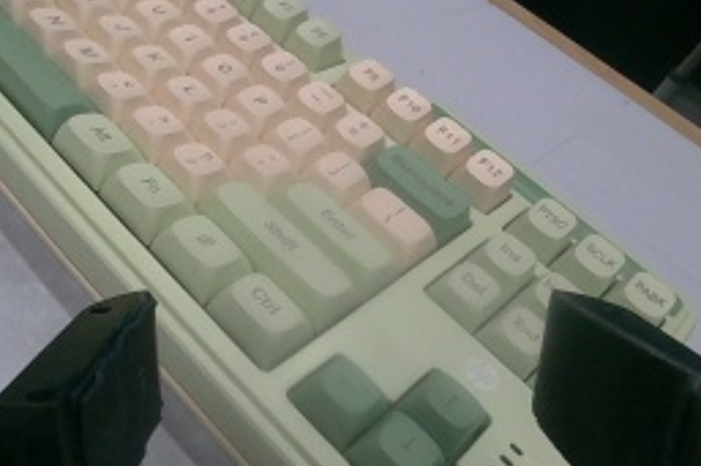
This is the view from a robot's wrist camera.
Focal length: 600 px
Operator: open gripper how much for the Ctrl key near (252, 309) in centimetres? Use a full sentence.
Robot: Side to side, the width of the Ctrl key near (252, 309) is about 2.2 cm.
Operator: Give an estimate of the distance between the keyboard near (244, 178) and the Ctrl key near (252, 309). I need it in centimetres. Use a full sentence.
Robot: The vector from the keyboard near (244, 178) to the Ctrl key near (252, 309) has a length of 5.2 cm.
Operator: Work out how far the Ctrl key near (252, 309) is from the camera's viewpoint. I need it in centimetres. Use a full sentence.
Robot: The Ctrl key near (252, 309) sits 14.5 cm from the camera.
